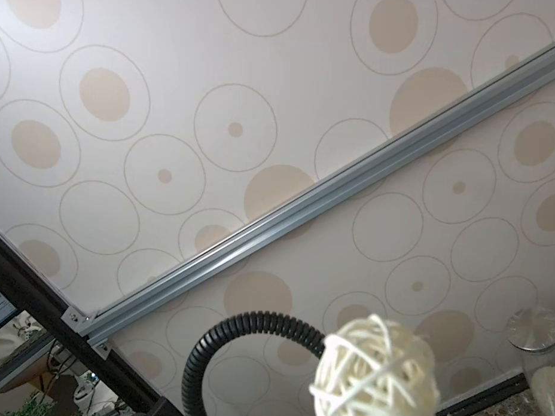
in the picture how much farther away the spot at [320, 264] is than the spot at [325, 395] Approximately 20.0 in.
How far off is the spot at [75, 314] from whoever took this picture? 24.1 in.
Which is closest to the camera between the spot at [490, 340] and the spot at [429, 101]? The nearer one is the spot at [429, 101].
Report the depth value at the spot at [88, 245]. 22.9 in or so.
